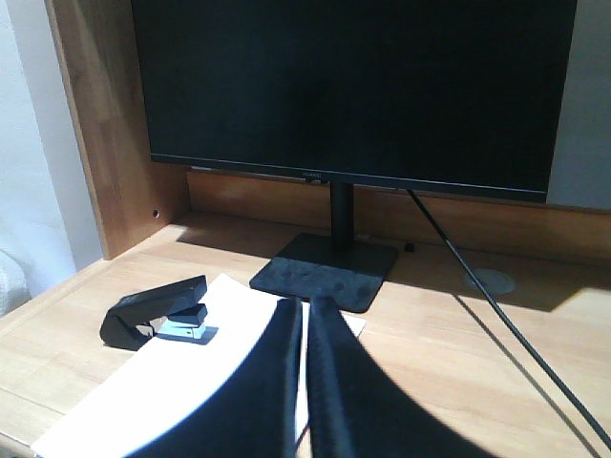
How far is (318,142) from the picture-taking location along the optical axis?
1.915ft

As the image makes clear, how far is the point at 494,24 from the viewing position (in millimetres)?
462

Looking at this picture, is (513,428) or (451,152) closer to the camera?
(513,428)

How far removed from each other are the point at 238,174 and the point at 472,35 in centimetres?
49.8

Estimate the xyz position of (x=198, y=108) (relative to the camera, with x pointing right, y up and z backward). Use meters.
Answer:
(-0.142, 0.144, -0.644)

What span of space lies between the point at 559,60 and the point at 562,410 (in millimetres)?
328

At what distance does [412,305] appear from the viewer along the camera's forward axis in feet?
1.970

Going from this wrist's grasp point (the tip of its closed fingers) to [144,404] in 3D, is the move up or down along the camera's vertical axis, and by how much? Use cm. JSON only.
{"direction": "down", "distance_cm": 15.4}

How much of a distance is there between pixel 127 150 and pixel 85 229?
160 mm

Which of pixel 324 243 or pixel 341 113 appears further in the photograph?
pixel 324 243

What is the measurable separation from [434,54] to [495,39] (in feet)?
0.192

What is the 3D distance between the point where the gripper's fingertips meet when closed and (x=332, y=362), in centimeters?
3.6

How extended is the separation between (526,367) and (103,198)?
0.611 m

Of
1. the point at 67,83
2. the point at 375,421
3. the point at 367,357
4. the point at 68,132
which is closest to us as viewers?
the point at 375,421

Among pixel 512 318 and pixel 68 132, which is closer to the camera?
pixel 512 318

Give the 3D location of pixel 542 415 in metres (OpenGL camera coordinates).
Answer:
(0.220, -0.185, -0.434)

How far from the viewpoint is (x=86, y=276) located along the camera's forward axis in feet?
2.344

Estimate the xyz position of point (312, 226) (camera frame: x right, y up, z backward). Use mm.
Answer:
(17, -23, -826)

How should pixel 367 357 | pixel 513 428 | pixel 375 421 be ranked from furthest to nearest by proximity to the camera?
pixel 513 428, pixel 367 357, pixel 375 421

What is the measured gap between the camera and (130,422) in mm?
440

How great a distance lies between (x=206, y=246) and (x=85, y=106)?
0.278 m

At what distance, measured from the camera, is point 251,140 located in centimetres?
62.5

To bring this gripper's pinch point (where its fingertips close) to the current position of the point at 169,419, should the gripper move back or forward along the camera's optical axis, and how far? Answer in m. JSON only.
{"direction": "forward", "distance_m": 0.320}

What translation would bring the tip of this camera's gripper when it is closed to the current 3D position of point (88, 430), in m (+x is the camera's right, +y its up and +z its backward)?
(-0.195, -0.168, -0.313)

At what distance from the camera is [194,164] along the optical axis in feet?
2.232

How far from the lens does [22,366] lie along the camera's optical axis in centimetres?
53.1

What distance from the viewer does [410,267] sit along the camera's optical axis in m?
0.686
